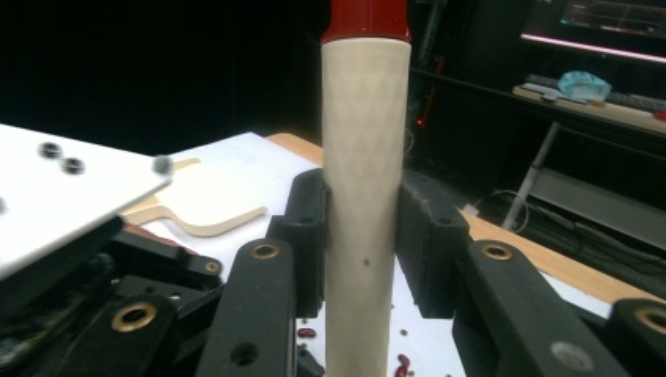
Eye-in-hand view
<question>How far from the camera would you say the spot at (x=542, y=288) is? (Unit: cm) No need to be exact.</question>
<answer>The spot at (x=542, y=288) sits about 6 centimetres away.</answer>
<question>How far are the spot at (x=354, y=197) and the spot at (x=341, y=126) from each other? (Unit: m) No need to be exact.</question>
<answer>0.02 metres</answer>
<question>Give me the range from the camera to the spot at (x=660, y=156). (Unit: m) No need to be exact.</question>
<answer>1.27 metres.</answer>
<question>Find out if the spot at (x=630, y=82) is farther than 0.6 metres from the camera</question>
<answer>Yes.</answer>
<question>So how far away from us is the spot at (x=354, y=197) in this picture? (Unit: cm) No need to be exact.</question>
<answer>9 centimetres or so.</answer>
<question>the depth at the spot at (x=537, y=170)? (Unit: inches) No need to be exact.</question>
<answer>The depth is 61 inches.</answer>
